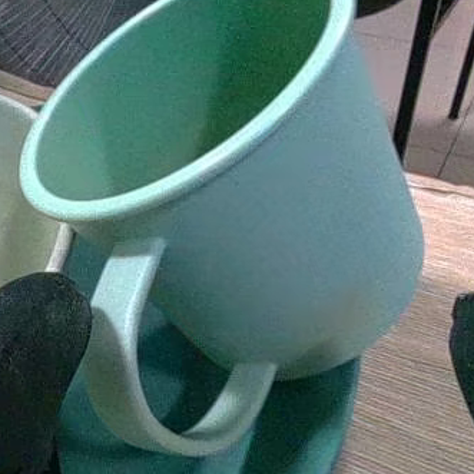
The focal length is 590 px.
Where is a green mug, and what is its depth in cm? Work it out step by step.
Location: (185, 105)
Edge pixels: (159, 0), (282, 379)
Size in the image = √((282 - 159)² + (379 - 0)²) = 398 px
Real size ≈ 10.0 cm
Distance = focal length · real size / size in the image = 590 · 10.0 / 398 = 14.8 cm
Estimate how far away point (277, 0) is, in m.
0.135
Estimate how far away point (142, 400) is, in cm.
10.5
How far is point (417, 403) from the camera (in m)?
0.174
